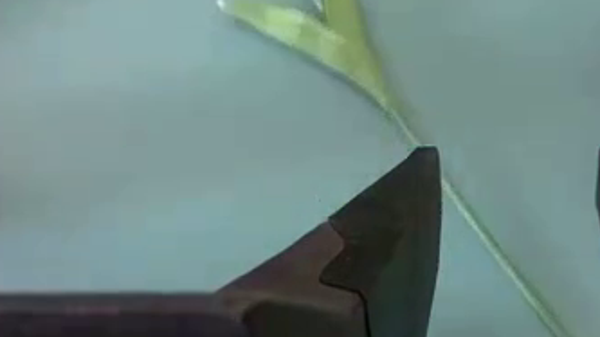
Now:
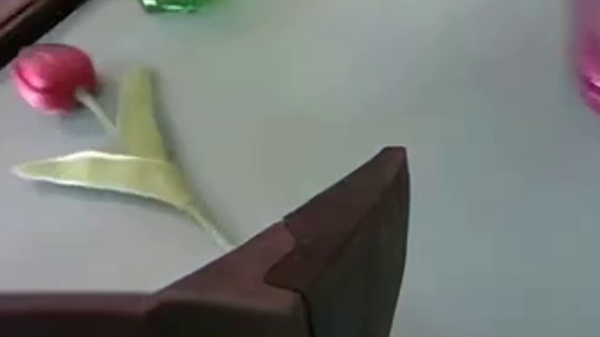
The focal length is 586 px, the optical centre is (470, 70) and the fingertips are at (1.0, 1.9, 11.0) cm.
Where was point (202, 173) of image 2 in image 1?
[394, 72]
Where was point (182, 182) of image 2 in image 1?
[382, 79]
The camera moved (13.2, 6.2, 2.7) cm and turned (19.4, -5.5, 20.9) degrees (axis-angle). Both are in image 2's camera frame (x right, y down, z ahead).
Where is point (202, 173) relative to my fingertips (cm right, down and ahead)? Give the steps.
Match in image 1: (394, 72)
Lens distortion: small
With the camera's turn undone = (394, 72) rotated by (-19.4, 5.5, -20.9) degrees = (490, 292)
Parallax in x = 490 - 202 = 288 px
Pixels from centre = 490 - 470 = 20 px
Depth = (focal length * move right - pixels from centre * move ahead) / parallax = (586 * 13.2 - 20 * 2.7) / 288 = (7735.2 - 54) / 288 = 7681.2 / 288 = 26.7 cm
Right of the camera = (x - centre x) * depth / focal length = (202 - 470) * 26.7 / 586 = -12.2 cm
Down from the camera = (y - centre y) * depth / focal length = (173 - 70) * 26.7 / 586 = 4.7 cm
Offset = (right, down, depth) - fingertips = (-12.2, 4.7, 26.7) - (1.0, 1.9, 11.0) = (-13.2, 2.8, 15.7) cm
Between the fingers? no
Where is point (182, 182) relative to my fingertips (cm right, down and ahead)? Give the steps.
Match in image 1: (382, 79)
Lens distortion: small
With the camera's turn undone = (382, 79) rotated by (-19.4, 5.5, -20.9) degrees = (481, 304)
Parallax in x = 481 - 182 = 299 px
Pixels from centre = 481 - 470 = 11 px
Depth = (focal length * move right - pixels from centre * move ahead) / parallax = (586 * 13.2 - 11 * 2.7) / 299 = (7735.2 - 29.7) / 299 = 7705.5 / 299 = 25.8 cm
Right of the camera = (x - centre x) * depth / focal length = (182 - 470) * 25.8 / 586 = -12.7 cm
Down from the camera = (y - centre y) * depth / focal length = (182 - 70) * 25.8 / 586 = 4.9 cm
Offset = (right, down, depth) - fingertips = (-12.7, 4.9, 25.8) - (1.0, 1.9, 11.0) = (-13.7, 3.0, 14.8) cm
Between the fingers? no
